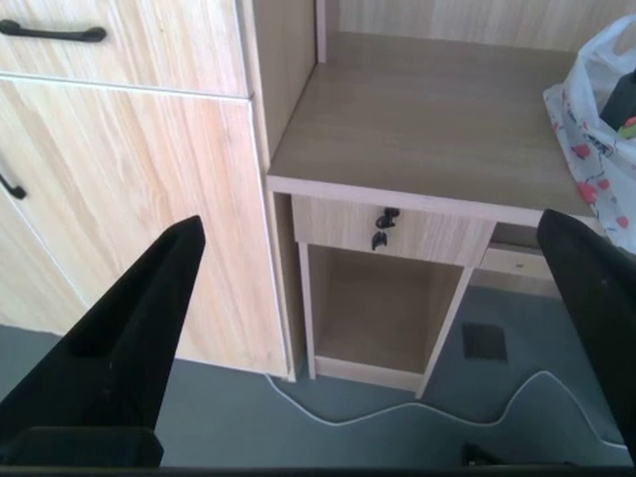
- What is the distance between the camera and the surface at (x=309, y=345)? Round it. Use a full sentence.
- The distance from the camera to the surface at (x=309, y=345) comes out to 94 centimetres.
- Where along the depth axis is the surface at (x=255, y=243), counting from the camera? Round it. Use a full sentence.
- Looking through the camera, the surface at (x=255, y=243) is about 68 centimetres away.
- Tell me how far into the scene the surface at (x=232, y=404) sits, measured from the camera. Round it. Use a full sentence.
- The estimated depth of the surface at (x=232, y=404) from the camera is 104 centimetres.
- Estimate how far from the lens the surface at (x=260, y=411) is. Round it. Use a full sentence.
- The surface at (x=260, y=411) appears at a camera distance of 103 centimetres.
- Along the viewing direction, how far away is the surface at (x=90, y=40)? Round it. Use a full sentence.
- From the lens, the surface at (x=90, y=40) is about 48 centimetres away.
- Tell me the distance from the viewpoint to the surface at (x=502, y=278). Round it. Use a full sentence.
- The range from the camera to the surface at (x=502, y=278) is 118 centimetres.
